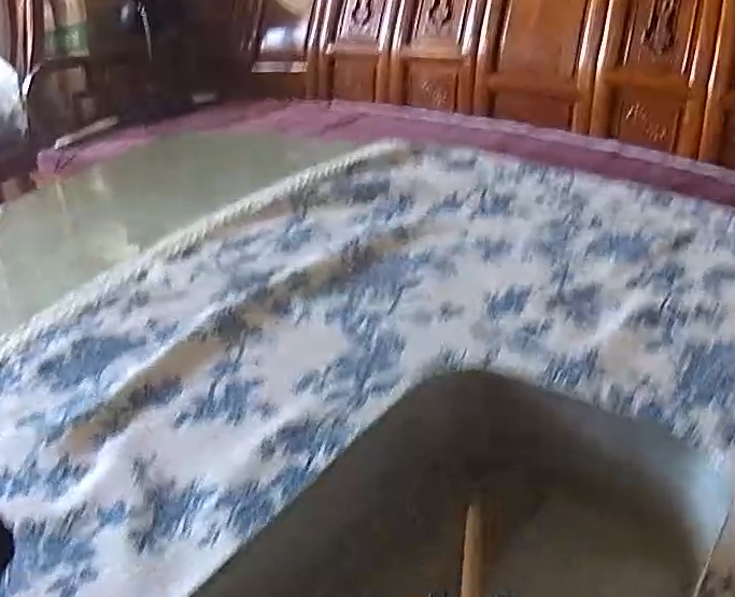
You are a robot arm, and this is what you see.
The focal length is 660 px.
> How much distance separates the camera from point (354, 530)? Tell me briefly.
The depth is 9.0 inches.
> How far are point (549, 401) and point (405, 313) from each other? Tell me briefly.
Roughly 6.8 inches.
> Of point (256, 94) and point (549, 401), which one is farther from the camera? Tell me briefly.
Point (256, 94), by depth.
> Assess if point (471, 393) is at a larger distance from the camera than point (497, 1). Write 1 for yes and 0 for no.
0
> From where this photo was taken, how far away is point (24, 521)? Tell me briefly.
It's about 10.7 inches away.
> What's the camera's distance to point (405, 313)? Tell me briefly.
It's roughly 16.1 inches from the lens.
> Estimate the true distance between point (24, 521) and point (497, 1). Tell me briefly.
I get 53.8 inches.
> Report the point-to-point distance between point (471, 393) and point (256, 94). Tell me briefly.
It's about 67.1 inches.
